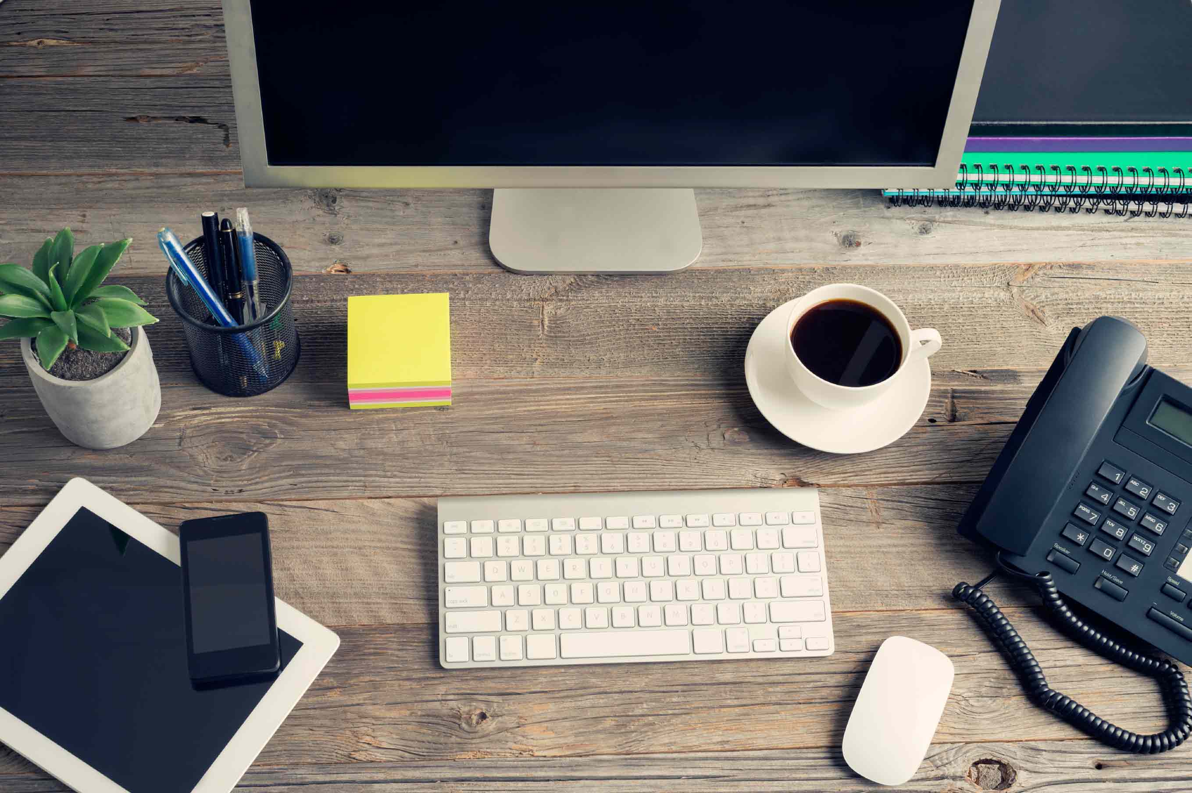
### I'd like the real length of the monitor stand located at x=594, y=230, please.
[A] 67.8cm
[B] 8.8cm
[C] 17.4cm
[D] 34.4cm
C

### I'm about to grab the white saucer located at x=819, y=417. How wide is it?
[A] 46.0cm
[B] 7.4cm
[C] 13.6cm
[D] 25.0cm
C

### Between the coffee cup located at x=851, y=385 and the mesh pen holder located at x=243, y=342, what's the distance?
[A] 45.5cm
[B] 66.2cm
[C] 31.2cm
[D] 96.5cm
A

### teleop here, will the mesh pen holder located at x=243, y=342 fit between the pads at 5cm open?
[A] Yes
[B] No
B

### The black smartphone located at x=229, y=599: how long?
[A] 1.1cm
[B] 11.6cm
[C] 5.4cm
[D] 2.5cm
B

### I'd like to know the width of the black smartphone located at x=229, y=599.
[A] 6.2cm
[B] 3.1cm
A

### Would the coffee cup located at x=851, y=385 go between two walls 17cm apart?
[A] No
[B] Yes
B

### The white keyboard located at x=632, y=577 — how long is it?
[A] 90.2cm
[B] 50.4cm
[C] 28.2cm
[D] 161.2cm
C

